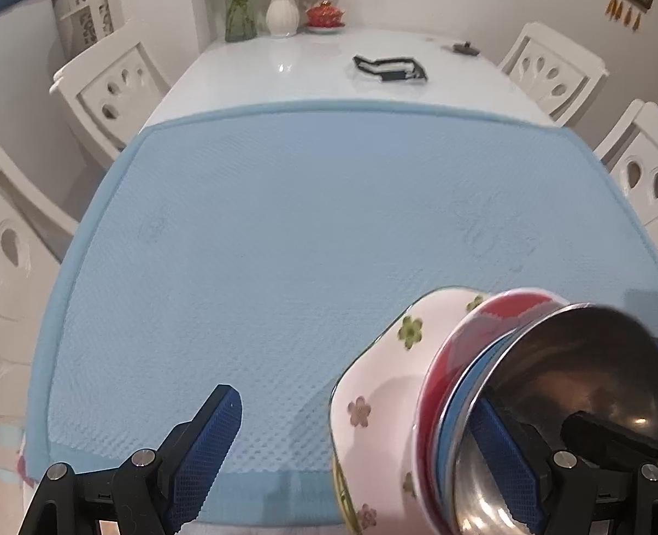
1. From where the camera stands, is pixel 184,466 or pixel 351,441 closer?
pixel 184,466
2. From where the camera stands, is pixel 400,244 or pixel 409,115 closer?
pixel 400,244
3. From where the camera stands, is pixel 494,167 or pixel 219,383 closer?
pixel 219,383
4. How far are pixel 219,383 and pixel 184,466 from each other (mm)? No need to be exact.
167
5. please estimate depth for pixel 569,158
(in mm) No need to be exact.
416
